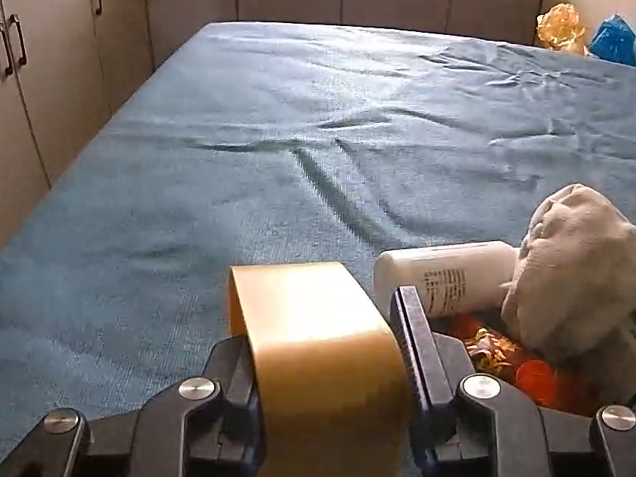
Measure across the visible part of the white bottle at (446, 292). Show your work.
Physical size ≈ 3.0 cm
Edge pixels: (443, 245), (449, 319)
Apparent size = √((449 − 443)² + (319 − 245)²) = 74 px
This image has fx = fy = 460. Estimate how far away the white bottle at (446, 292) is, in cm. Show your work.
Depth = focal length × physical size ÷ apparent size = 460 × 3.0 ÷ 74 = 18.6 cm
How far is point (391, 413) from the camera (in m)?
0.086
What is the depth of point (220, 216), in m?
0.236
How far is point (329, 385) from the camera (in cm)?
8.3
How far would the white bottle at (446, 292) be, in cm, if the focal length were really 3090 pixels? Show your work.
Depth = focal length × physical size ÷ apparent size = 3090 × 3.0 ÷ 74 = 125.3 cm
